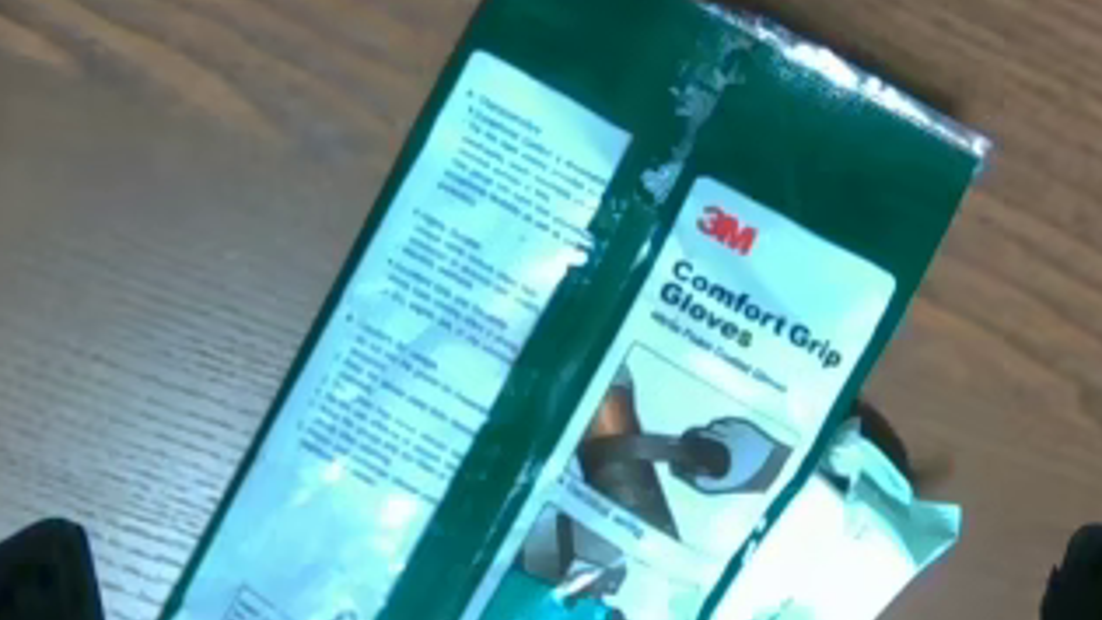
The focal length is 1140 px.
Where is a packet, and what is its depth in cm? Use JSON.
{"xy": [669, 201], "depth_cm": 29.9}
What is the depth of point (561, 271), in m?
0.301
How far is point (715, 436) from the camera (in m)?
0.292
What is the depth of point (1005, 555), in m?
0.335
